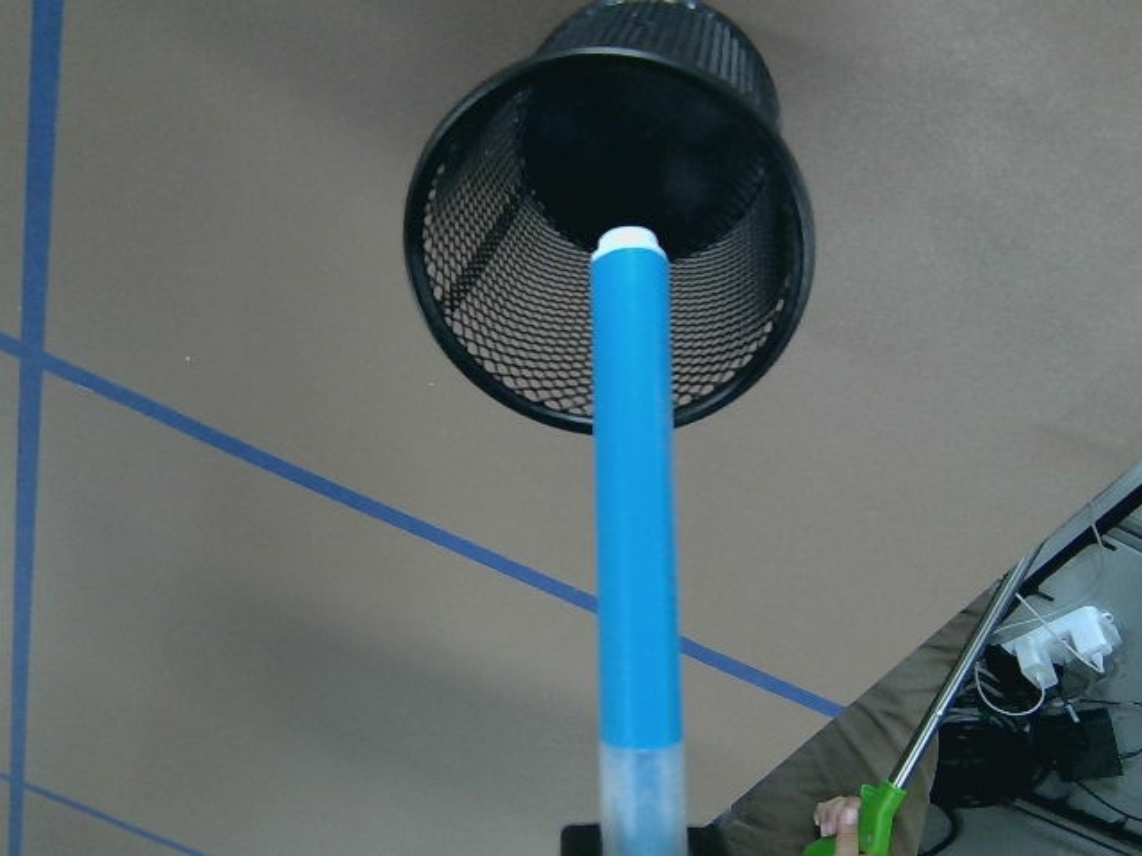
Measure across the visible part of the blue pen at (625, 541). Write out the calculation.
Actual span ≈ 1.3 cm
Edge pixels: (596, 543), (675, 540)
Span in the image = √((675 - 596)² + (543 - 540)²) = 79 px
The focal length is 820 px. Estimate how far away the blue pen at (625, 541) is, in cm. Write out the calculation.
Distance from the camera = focal length × actual span / span in the image = 820 × 1.3 / 79 = 13.5 cm
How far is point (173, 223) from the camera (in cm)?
30.2
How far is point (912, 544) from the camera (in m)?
0.317
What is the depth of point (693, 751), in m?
0.411
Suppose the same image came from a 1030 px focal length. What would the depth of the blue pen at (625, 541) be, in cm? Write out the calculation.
Distance from the camera = focal length × actual span / span in the image = 1030 × 1.3 / 79 = 16.9 cm
